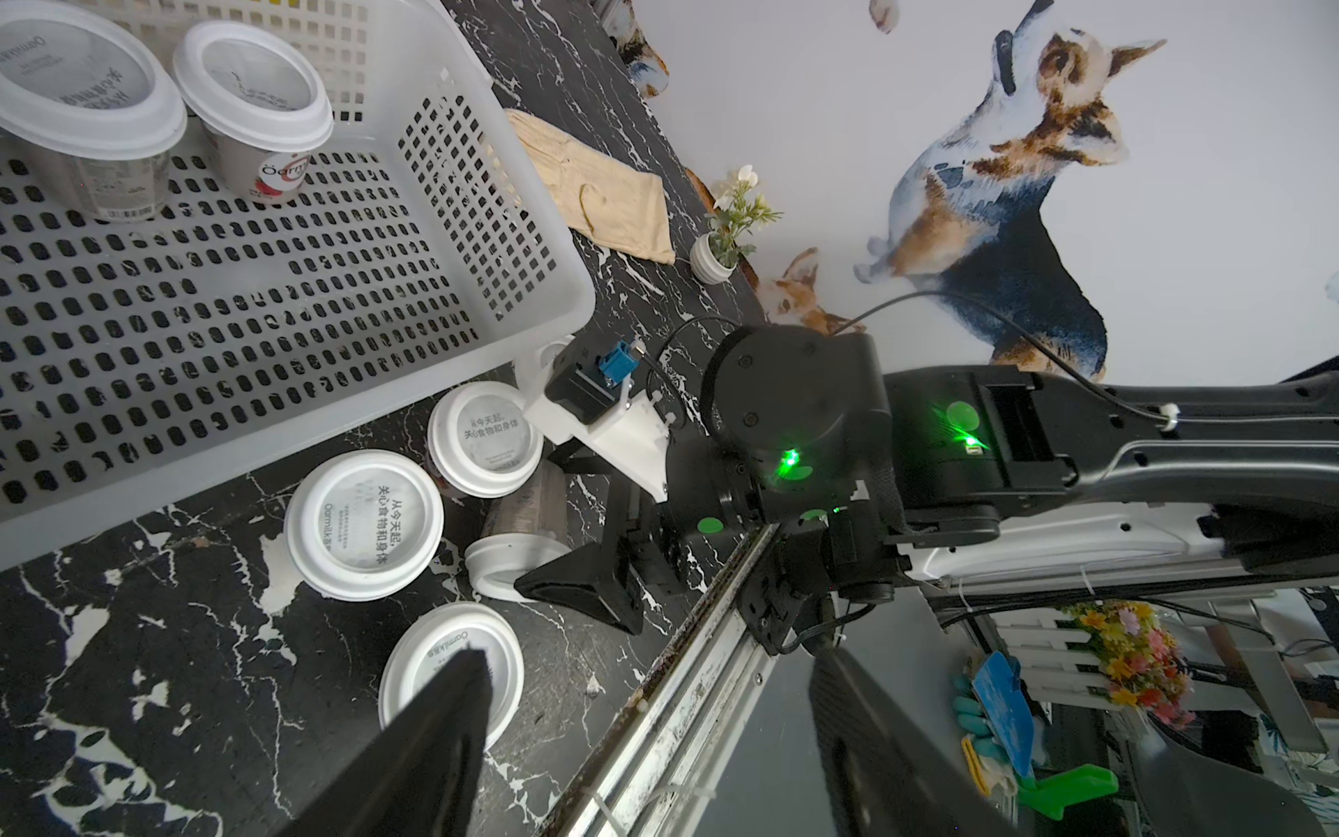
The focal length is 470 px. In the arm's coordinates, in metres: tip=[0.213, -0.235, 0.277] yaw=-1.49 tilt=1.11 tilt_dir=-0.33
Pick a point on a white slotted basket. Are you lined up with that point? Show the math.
White slotted basket: pixel (508, 238)
Where the gripper would land, going straight down: (403, 675)
Error right in the picture ≈ 0.010 m
Error up in the picture ≈ 0.283 m
Picture right, in the arm's axes = (cos(yaw), sin(yaw)) = (cos(-1.49), sin(-1.49)) = (0.081, -0.997)
Picture up, in the arm's axes = (-sin(yaw), cos(yaw)) = (0.997, 0.081)
Move = error right · picture right + error up · picture up = 0.010 · (0.081, -0.997) + 0.283 · (0.997, 0.081) = (0.283, 0.013) m
Target = tip + move = (0.213, -0.235) + (0.283, 0.013) = (0.496, -0.222) m
Length of the move = √(0.283² + 0.013²) = 0.283 m
Lined up (within 0.02 m)? 0.283 ≥ 0.02, so no
